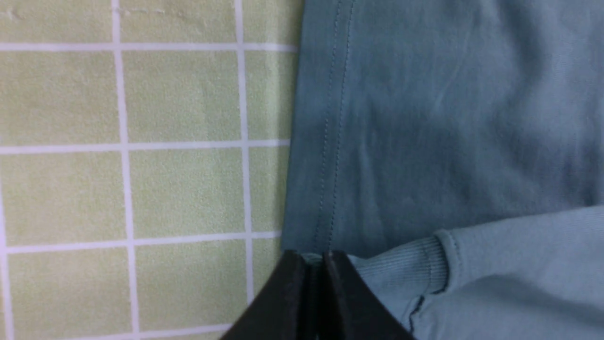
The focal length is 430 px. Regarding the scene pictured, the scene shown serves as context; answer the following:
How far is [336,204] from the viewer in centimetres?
19.1

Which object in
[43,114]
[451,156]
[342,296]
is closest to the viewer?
[342,296]

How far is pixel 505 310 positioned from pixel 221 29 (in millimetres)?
173

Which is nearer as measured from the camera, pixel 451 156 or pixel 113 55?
pixel 113 55

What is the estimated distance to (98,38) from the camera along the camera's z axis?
0.558ft

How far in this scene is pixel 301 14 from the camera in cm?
18.3

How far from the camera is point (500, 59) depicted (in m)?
0.200

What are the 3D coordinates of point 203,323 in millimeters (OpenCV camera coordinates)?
(-44, 64, 185)

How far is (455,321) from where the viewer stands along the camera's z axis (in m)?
0.189

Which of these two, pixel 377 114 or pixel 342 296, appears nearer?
pixel 342 296

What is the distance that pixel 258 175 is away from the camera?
0.184 metres

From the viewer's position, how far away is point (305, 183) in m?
0.187

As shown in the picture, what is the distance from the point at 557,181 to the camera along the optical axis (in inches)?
8.26

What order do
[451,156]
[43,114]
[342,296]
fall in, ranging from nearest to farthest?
[342,296]
[43,114]
[451,156]

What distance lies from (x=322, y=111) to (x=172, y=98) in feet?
0.208

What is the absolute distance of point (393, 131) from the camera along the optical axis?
7.59 inches

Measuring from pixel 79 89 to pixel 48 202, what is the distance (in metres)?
0.047

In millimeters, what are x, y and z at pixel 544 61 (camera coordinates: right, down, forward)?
(114, -54, 204)

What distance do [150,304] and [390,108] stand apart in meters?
0.134

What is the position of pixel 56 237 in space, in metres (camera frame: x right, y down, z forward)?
(-0.100, 0.025, 0.173)

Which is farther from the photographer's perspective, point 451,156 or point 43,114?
point 451,156

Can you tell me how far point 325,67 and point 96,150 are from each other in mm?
101

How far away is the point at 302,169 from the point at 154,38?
8.1cm
